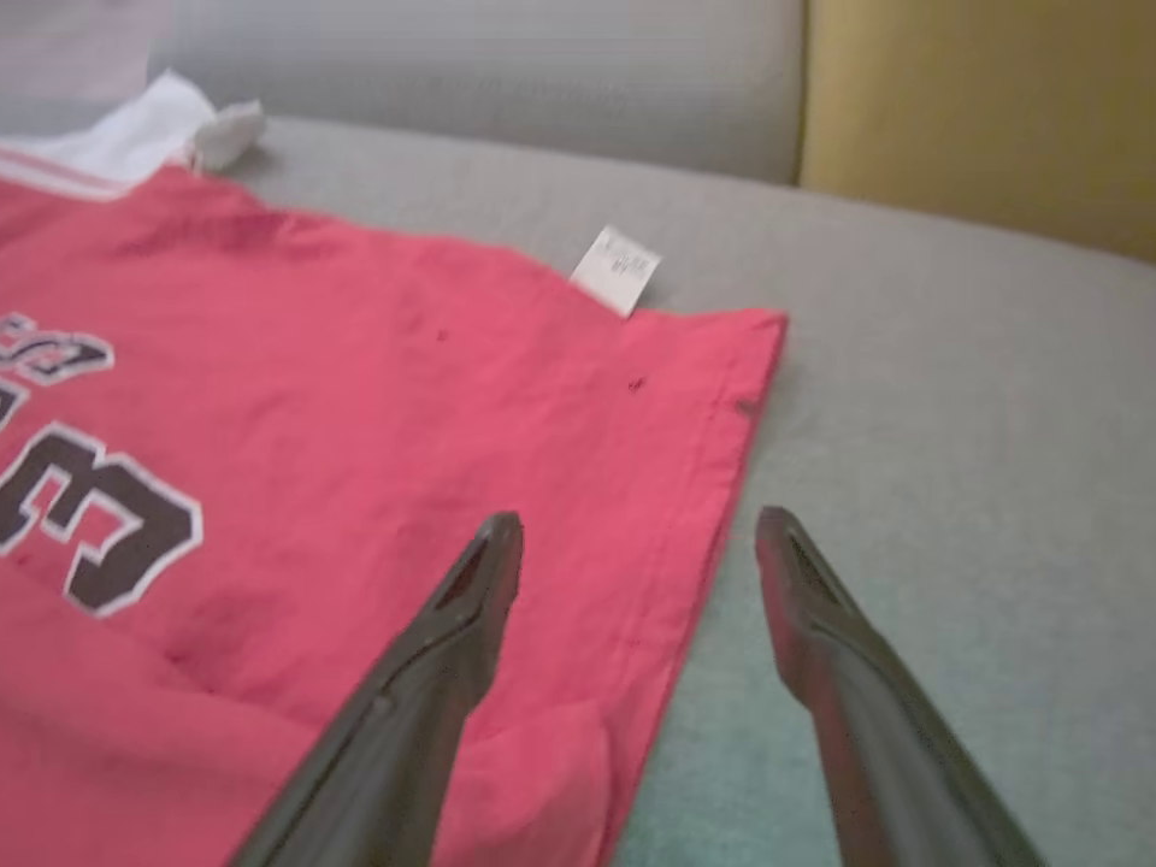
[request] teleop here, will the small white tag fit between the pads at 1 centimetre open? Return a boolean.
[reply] False
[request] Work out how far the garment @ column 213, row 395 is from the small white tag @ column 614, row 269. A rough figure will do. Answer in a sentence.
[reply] The straight-line distance between the garment @ column 213, row 395 and the small white tag @ column 614, row 269 is 15 centimetres.
